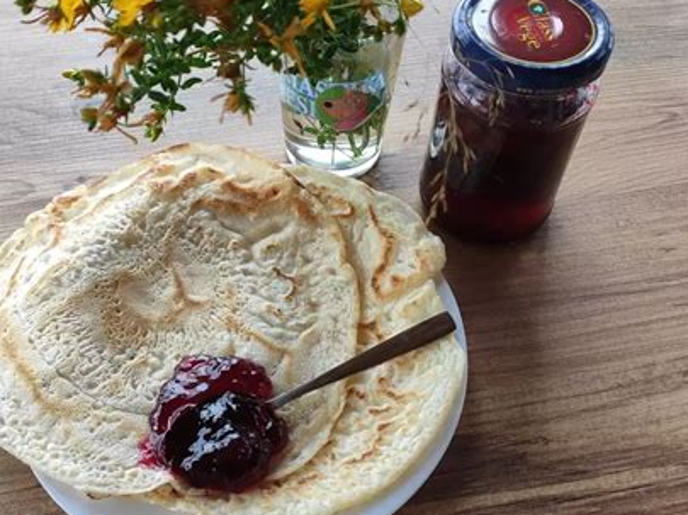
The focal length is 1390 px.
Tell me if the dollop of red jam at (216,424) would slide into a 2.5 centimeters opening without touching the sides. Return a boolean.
false
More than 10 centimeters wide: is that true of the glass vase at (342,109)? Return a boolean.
false
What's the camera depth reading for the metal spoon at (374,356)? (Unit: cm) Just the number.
62.5
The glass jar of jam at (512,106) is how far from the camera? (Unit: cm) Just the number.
63.0
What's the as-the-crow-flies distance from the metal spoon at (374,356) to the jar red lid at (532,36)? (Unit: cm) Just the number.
15.9
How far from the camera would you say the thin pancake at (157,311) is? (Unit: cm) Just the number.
64.0
